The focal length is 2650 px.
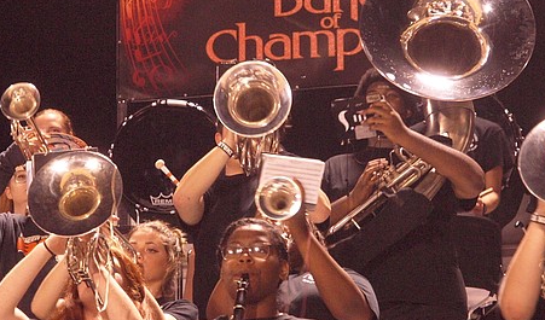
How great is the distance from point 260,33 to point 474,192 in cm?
444

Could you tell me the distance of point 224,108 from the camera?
912cm

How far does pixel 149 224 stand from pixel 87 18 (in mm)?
5307

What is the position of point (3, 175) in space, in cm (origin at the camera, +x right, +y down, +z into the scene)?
(-100, 6, 984)

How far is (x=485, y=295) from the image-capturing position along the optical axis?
10.2 meters

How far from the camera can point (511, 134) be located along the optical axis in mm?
10830

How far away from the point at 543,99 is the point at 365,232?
13.9ft

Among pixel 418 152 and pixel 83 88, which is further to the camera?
pixel 83 88

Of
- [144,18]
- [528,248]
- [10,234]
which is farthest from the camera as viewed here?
[144,18]

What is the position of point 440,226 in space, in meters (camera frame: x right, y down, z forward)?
(0.60, 0.24, 9.40)

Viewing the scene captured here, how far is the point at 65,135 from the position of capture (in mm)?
10515

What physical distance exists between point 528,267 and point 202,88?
5.52 meters

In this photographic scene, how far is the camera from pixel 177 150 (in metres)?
11.1

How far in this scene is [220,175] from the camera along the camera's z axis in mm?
9304

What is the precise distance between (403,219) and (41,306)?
1.39m

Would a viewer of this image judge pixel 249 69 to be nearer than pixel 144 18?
Yes

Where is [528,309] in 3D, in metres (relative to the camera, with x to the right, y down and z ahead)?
(0.81, 0.48, 8.41)

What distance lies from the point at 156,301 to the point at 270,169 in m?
1.20

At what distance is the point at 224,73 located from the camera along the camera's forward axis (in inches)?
369

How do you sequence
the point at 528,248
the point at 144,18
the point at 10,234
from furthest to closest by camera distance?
the point at 144,18
the point at 10,234
the point at 528,248

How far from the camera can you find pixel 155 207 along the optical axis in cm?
1092

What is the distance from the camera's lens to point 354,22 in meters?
13.4

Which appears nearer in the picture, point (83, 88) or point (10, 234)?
point (10, 234)
